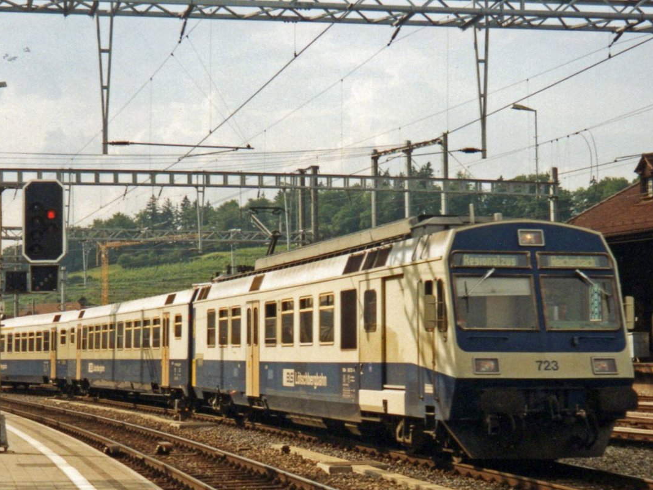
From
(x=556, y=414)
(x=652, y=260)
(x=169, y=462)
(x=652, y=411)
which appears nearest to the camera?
(x=556, y=414)

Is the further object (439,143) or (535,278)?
(439,143)

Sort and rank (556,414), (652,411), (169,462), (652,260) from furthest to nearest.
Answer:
(652,260) > (652,411) > (169,462) > (556,414)

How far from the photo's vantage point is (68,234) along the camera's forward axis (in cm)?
5530

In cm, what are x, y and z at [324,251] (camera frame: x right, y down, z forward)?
(-3, 11, 1841)

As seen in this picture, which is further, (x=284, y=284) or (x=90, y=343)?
(x=90, y=343)

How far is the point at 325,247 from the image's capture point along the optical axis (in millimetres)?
18437

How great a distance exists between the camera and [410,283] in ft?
47.3

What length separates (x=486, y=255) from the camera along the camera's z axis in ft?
44.9

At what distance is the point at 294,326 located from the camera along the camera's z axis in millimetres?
18718

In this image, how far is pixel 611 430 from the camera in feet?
44.9

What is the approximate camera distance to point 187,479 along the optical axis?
45.9 feet

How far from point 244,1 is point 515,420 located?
7.33 meters

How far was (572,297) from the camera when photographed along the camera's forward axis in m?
13.9

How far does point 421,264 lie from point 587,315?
2.15 m

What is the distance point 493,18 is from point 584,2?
1464 millimetres

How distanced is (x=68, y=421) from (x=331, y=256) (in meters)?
11.8

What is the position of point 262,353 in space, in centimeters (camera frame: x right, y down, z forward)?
(-117, 199, 2030)

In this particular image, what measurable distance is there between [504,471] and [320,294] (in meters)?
4.92

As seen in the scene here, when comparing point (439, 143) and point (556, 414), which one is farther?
point (439, 143)

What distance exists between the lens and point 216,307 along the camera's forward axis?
2353 cm

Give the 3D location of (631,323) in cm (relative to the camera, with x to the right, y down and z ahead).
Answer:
(389, 99, 1410)

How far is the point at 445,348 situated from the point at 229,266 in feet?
44.3
